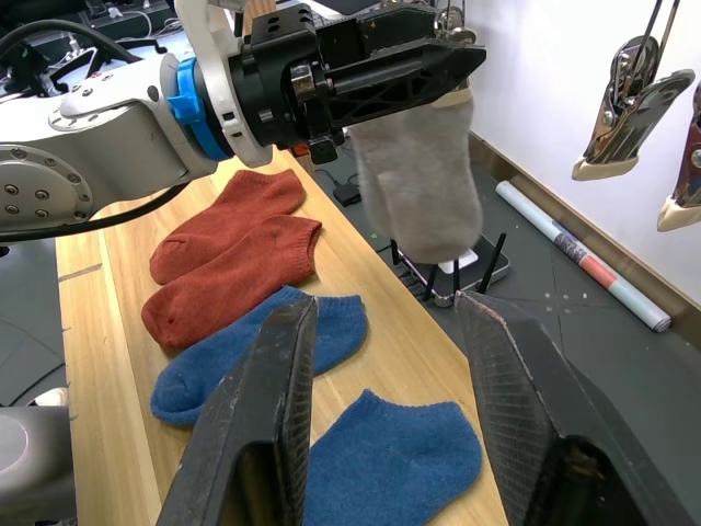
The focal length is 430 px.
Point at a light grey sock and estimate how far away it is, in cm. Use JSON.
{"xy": [392, 145], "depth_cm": 24.7}
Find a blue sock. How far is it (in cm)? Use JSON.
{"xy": [193, 375], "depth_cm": 31.8}
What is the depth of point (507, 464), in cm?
7.3
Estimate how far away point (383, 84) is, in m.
0.180
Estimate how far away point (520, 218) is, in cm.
128.7
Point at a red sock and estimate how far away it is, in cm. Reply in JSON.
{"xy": [254, 196], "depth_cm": 46.3}
